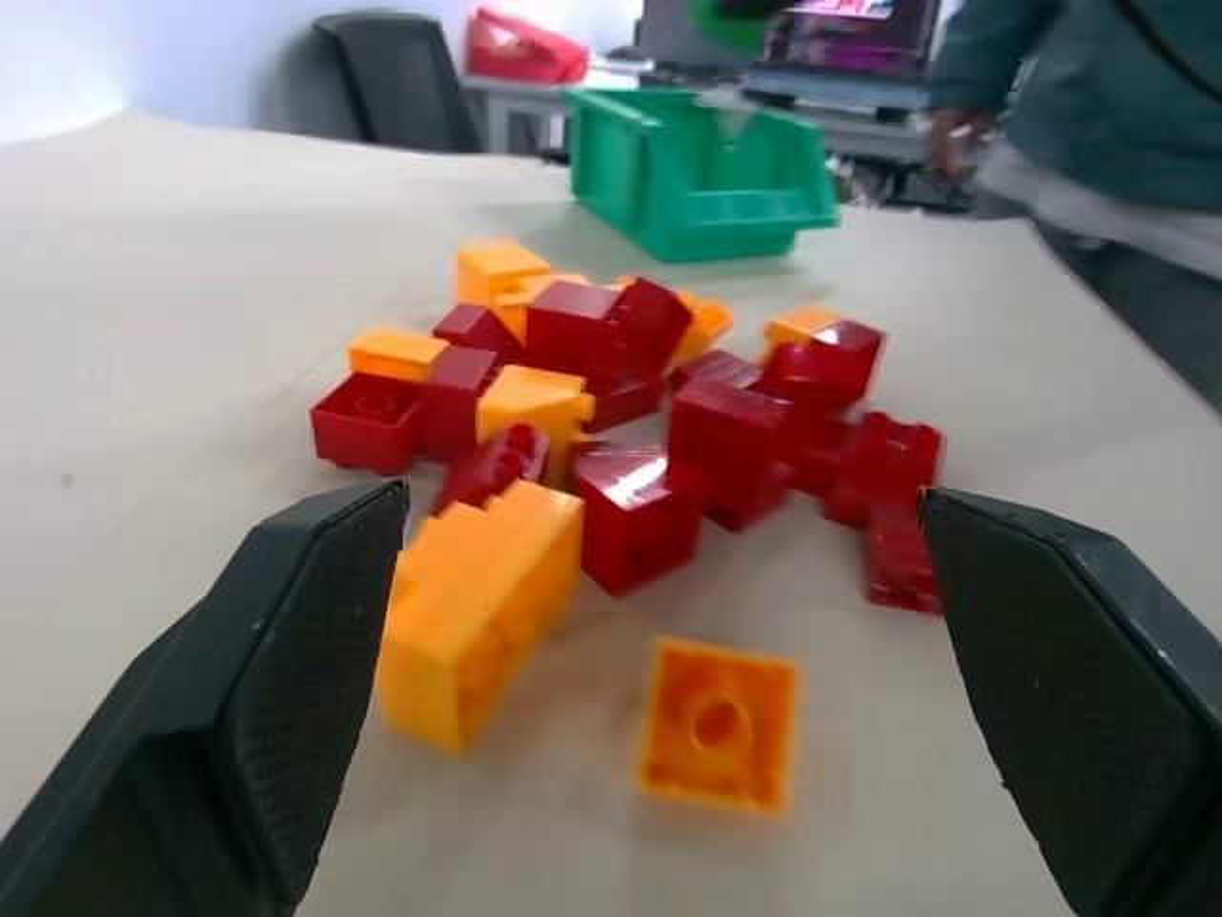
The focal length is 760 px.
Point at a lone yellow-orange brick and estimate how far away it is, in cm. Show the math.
Location: (720, 723)
Endpoints: (708, 802), (733, 650)
Apparent size = √((733 - 708)² + (802 - 650)²) = 154 px
Physical size ≈ 3.0 cm
Distance from the camera = focal length × physical size / apparent size = 760 × 3.0 / 154 = 14.8 cm
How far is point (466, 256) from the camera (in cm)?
32.7
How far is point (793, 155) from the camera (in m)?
0.495
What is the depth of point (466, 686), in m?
0.150
